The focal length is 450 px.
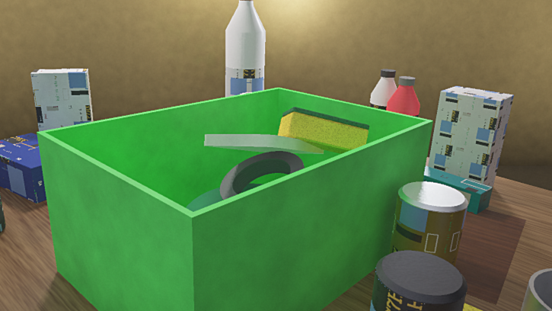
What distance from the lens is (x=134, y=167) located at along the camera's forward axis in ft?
1.841

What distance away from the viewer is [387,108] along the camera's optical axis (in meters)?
0.898

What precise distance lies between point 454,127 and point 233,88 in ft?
1.542

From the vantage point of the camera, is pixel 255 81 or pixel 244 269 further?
pixel 255 81

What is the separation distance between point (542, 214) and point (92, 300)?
2.188 feet

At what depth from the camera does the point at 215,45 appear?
2864 mm

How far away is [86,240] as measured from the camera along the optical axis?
0.442 meters

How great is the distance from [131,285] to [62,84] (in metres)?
0.534

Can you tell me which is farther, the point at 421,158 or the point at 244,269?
the point at 421,158

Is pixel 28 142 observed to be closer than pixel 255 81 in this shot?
Yes

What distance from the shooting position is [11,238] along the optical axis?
58.7cm

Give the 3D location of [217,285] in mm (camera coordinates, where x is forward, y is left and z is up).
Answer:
(344, 45, -99)

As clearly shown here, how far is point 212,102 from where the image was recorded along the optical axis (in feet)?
2.069

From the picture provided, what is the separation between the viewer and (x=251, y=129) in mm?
705

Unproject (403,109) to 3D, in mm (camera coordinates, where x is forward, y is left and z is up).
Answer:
(873, -244, 88)

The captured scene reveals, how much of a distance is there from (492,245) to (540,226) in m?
0.115

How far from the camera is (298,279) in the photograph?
43.1cm
